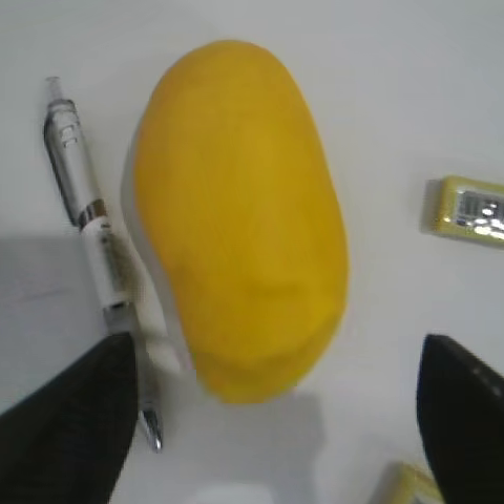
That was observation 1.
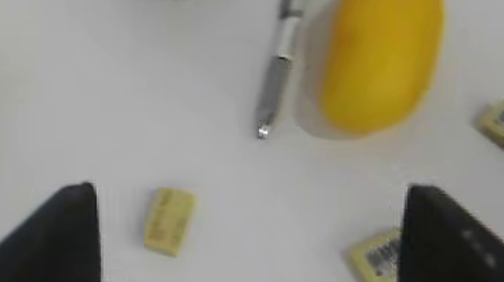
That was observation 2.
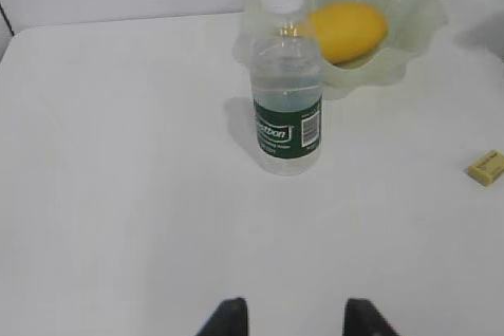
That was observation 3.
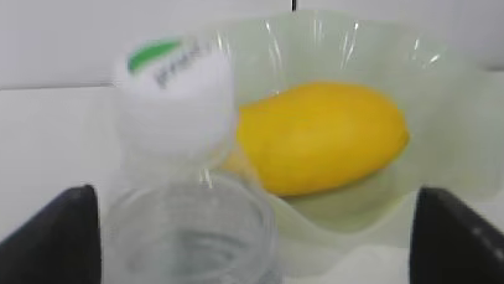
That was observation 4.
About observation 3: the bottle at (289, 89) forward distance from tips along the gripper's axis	30 cm.
